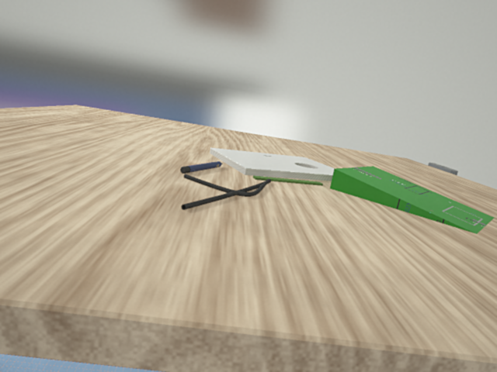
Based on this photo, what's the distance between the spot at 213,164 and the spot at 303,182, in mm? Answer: 136
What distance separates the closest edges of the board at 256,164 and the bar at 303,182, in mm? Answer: 15
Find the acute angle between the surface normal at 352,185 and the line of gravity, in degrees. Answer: 90
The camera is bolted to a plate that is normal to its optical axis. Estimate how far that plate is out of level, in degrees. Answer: 77
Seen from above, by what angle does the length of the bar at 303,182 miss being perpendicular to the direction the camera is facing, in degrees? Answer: 18
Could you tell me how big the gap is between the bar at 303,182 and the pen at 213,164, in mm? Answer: 60
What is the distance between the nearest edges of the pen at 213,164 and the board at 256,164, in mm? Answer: 17
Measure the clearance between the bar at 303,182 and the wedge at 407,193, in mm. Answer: 15
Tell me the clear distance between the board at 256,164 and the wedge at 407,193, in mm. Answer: 8
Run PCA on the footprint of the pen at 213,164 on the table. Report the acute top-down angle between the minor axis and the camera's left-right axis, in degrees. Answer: 23
